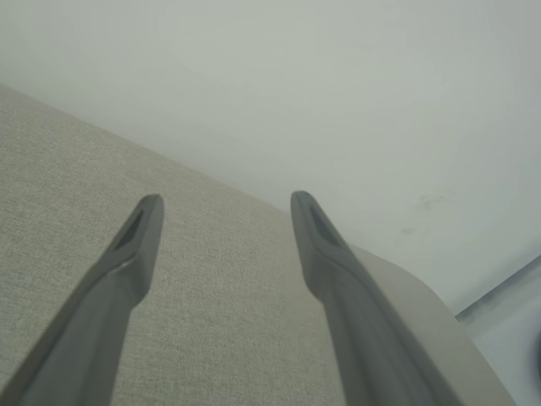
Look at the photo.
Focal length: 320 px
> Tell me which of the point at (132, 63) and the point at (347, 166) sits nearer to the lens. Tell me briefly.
The point at (132, 63).
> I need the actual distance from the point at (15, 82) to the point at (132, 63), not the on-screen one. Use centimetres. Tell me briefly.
Roughly 20.8 centimeters.
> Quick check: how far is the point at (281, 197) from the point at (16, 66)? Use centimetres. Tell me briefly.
My estimate is 57.8 centimeters.
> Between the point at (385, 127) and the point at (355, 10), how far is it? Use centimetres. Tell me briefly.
Roughly 25.3 centimeters in a straight line.
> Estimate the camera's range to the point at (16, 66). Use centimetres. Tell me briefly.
I'd say 49.0 centimeters.
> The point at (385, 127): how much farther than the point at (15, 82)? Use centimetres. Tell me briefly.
by 21.0 centimeters
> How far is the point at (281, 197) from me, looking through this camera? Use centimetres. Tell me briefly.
It's 76.6 centimeters away.
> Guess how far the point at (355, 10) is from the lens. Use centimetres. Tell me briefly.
Close to 56.0 centimeters.
